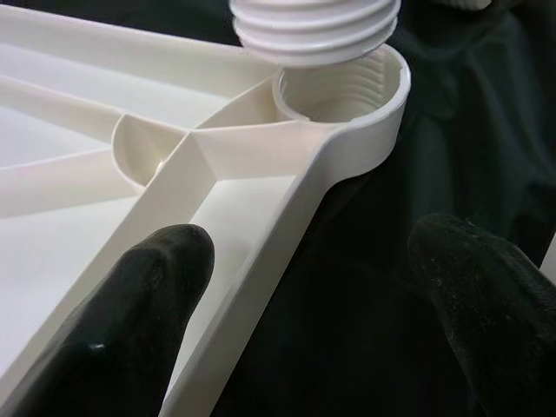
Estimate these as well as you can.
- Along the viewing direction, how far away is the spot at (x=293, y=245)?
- 0.145 m
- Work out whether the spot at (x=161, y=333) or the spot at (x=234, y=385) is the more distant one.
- The spot at (x=234, y=385)
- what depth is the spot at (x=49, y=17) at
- 0.240 m
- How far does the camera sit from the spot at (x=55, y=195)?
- 0.176 m
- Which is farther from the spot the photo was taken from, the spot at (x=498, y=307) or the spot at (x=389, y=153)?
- The spot at (x=389, y=153)
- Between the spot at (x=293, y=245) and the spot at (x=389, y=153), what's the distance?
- 0.063 m
